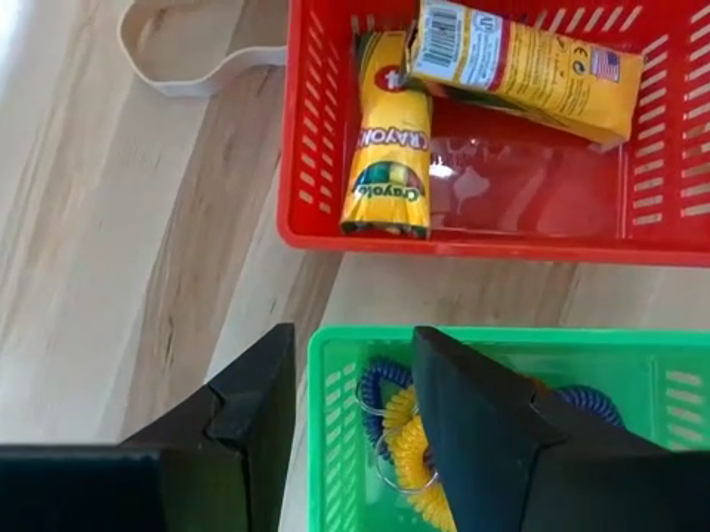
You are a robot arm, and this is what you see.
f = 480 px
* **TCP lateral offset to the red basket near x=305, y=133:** left: 1.1 cm
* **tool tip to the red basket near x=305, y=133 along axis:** 9.2 cm
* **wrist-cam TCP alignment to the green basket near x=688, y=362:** right: 13.2 cm / down: 3.8 cm
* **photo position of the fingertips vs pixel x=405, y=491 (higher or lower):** higher
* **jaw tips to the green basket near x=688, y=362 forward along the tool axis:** 5.8 cm
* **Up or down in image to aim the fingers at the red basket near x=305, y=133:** up
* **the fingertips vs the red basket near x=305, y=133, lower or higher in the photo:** lower
